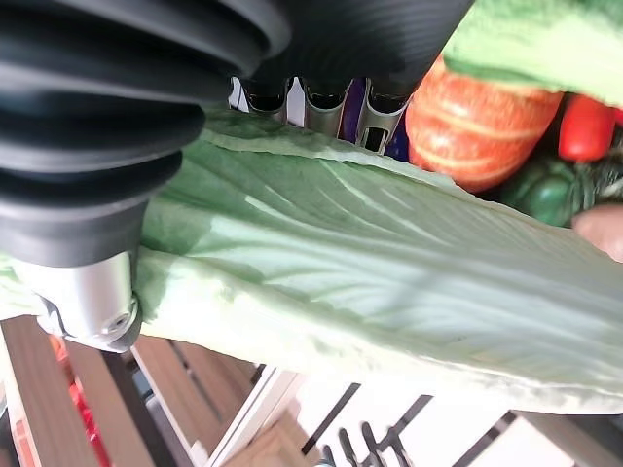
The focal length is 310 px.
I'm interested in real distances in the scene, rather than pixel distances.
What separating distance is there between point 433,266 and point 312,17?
0.247 feet

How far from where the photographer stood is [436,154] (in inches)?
12.91

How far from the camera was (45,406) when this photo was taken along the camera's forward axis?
464 millimetres

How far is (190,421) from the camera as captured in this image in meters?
0.49

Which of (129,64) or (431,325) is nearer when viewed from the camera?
(129,64)

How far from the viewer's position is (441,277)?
3.93 inches

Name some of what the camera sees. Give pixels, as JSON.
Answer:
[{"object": "cabbage", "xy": [389, 264]}]

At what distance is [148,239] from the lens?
0.09 meters

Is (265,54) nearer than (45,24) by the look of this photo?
No

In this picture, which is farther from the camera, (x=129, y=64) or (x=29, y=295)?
(x=29, y=295)

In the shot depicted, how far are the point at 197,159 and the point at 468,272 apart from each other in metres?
0.10

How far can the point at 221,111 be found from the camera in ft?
0.35

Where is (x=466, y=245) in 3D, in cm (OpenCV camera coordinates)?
(6.2, -0.1, 11.3)

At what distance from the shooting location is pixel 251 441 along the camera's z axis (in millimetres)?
458

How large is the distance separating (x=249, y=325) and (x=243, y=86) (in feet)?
0.26

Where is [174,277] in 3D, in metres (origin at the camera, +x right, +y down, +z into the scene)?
(-0.035, 0.009, 0.091)

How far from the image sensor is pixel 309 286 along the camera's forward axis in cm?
9.4
